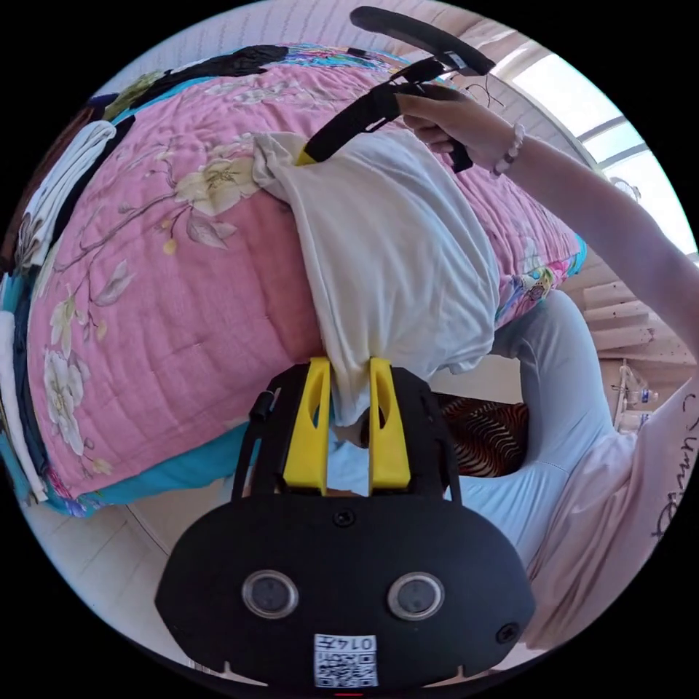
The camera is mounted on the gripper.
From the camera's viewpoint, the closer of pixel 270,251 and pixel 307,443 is pixel 307,443.
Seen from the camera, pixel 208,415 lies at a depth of 5.5 inches.
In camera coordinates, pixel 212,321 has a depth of 5.3 inches.
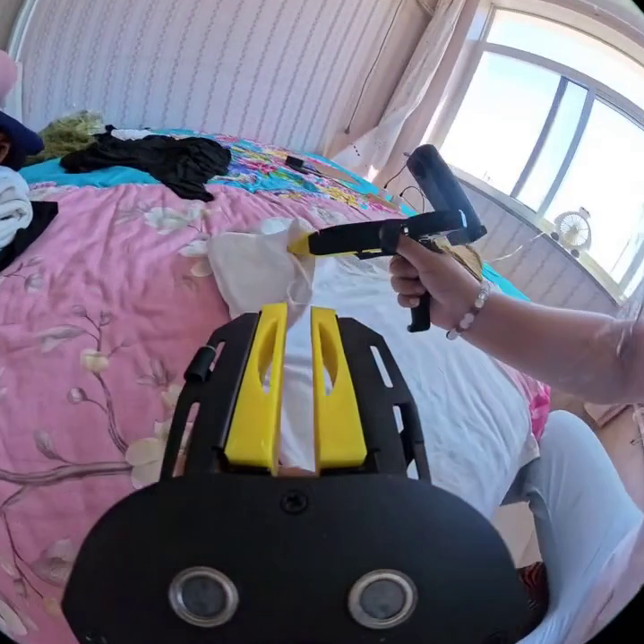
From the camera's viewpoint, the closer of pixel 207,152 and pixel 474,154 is pixel 207,152.
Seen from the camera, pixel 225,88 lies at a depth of 42.5 inches.
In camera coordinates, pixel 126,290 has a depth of 9.5 inches.
